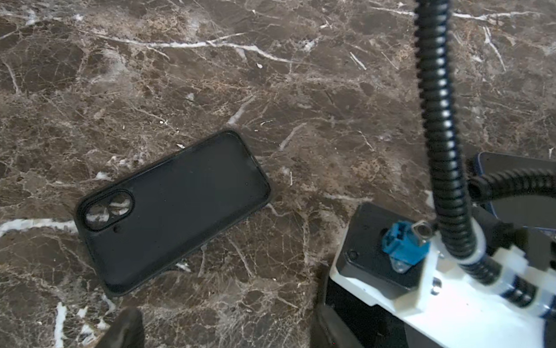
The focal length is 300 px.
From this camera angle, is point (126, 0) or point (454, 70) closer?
point (126, 0)

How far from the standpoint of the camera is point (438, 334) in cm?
14.6

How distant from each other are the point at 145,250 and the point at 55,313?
69 millimetres

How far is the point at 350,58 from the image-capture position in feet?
1.163

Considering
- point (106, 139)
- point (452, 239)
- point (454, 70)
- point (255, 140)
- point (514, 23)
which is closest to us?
point (452, 239)

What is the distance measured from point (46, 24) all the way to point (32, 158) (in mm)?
134

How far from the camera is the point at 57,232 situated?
0.201 meters

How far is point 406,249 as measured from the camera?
0.145m

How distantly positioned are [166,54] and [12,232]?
0.195 metres

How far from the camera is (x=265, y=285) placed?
0.791 feet

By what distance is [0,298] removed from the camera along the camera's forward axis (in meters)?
0.177

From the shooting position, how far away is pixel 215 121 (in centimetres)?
27.4

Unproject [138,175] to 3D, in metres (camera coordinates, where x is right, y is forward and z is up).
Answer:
(-0.115, 0.230, -0.001)

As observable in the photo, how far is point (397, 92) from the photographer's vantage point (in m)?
0.359

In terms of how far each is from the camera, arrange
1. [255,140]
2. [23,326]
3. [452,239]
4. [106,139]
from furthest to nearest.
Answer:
[255,140]
[106,139]
[23,326]
[452,239]

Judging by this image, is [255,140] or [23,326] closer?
[23,326]

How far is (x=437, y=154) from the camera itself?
10.3 cm

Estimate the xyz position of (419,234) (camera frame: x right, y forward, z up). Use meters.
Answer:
(0.059, 0.145, -0.024)

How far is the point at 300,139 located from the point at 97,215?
0.191 meters

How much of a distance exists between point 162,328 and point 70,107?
0.187 m

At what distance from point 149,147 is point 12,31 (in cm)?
17.2

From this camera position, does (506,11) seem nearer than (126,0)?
No

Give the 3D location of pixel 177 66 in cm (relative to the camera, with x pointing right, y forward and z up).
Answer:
(-10.1, 28.0, 10.0)
